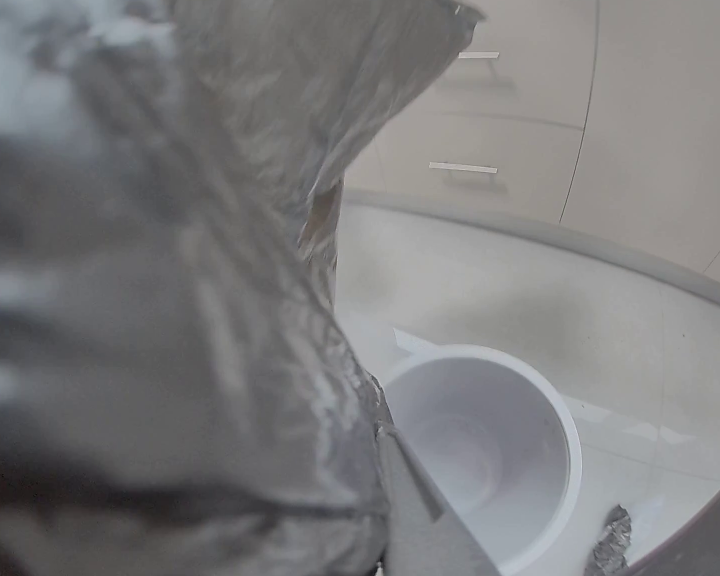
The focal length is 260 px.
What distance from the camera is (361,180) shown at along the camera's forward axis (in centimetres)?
72.3

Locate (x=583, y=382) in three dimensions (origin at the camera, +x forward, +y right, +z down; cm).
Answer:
(37.5, 42.5, 18.0)

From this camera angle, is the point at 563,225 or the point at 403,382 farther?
the point at 563,225

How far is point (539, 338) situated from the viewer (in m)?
0.456

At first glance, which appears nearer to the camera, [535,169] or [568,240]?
[535,169]

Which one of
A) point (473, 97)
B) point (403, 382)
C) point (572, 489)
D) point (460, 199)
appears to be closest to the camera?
point (572, 489)

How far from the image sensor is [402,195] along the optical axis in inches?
27.37

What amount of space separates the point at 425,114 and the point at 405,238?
34.5 cm

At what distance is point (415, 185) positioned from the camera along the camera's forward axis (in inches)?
24.96

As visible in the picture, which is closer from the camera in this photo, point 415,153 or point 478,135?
point 478,135

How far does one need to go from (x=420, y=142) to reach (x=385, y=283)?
1.141 feet

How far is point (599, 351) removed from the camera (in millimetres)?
394

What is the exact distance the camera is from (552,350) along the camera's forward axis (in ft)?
1.419

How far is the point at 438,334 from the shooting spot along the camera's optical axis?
1.732 ft

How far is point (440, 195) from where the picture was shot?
61.5cm

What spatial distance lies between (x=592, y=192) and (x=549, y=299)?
0.247 metres

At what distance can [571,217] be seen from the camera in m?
0.441

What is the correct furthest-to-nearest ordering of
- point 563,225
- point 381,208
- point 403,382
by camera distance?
1. point 381,208
2. point 563,225
3. point 403,382

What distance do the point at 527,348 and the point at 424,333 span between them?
0.218m

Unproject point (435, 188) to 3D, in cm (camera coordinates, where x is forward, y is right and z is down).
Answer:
(60.7, 18.7, -24.8)

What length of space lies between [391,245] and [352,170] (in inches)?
9.67

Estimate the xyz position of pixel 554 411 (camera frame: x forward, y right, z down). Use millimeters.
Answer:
(193, 184, 118)

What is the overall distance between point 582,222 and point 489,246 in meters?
0.241
